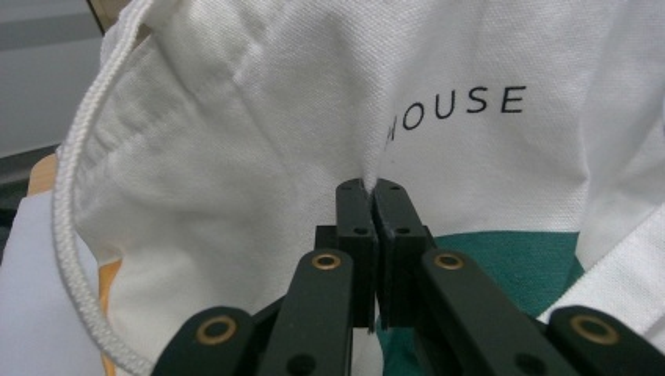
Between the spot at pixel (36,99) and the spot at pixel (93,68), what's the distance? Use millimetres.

Approximately 204 millimeters

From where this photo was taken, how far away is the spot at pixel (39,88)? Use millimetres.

Approximately 1106 millimeters

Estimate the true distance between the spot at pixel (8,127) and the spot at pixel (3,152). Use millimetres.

Approximately 103 millimeters

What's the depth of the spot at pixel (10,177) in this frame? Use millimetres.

Approximately 1203 millimeters

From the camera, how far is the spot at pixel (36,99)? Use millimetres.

Approximately 1119 millimeters

